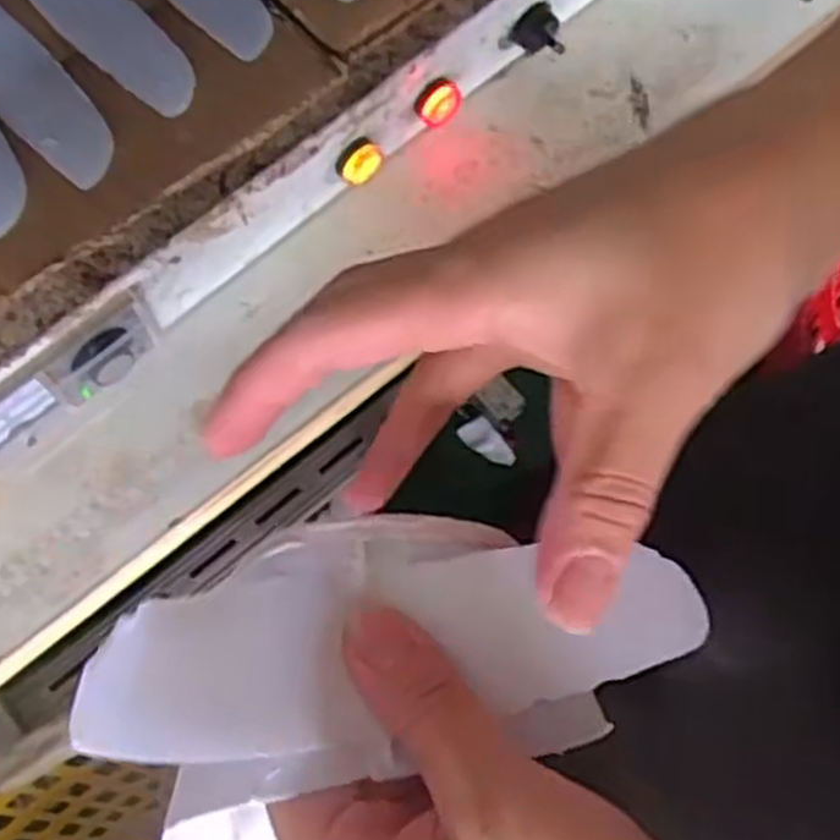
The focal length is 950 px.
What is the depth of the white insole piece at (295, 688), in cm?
22.7
